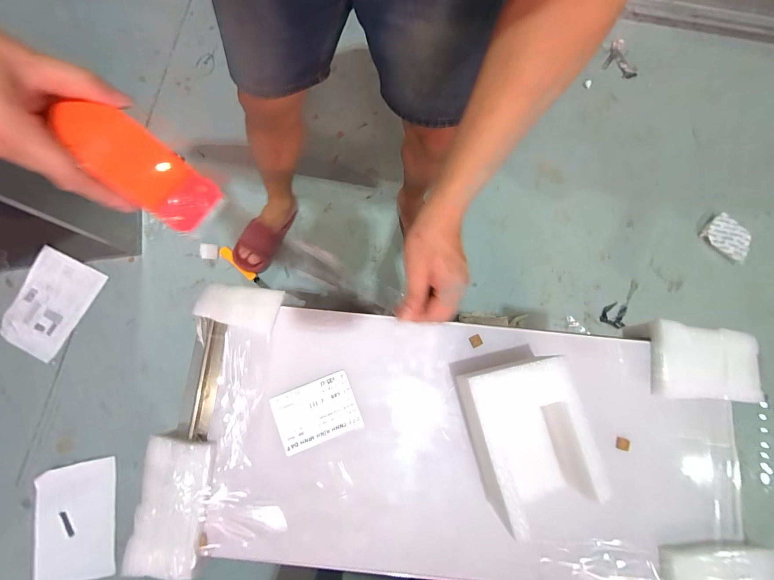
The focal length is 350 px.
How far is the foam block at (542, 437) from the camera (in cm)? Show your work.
Endpoints: (484, 370), (540, 538)
Real span ≈ 20.6 cm
Apparent span = √((540 - 484)² + (538 - 370)²) = 177 px
Distance from the camera = focal length × real span / apparent span = 350 × 20.6 / 177 = 40.7 cm
